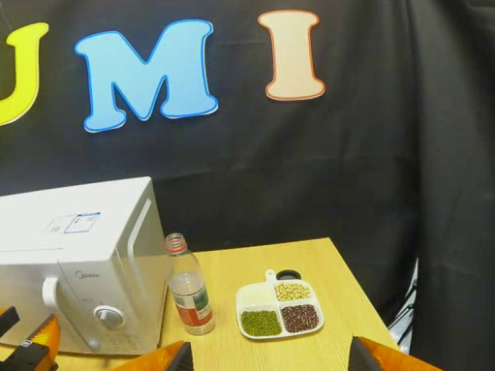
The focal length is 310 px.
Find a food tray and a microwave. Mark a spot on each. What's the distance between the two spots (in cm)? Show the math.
Food tray: at (259, 294), depth ~ 59.7 cm
Microwave: at (60, 248), depth ~ 34.4 cm
Difference in the image plane ~ 28.9 cm
Depth difference = 59.7 - 34.4 = 25.3 cm
Straight-line distance = sqrt(difference in the image plane**2 + depth difference**2) = sqrt(28.9**2 + 25.3**2) = 38.4 cm
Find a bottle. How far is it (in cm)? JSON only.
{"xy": [185, 282], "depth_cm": 45.0}
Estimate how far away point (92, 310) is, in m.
0.369
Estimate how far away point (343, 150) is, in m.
0.827
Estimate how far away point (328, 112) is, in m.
0.786
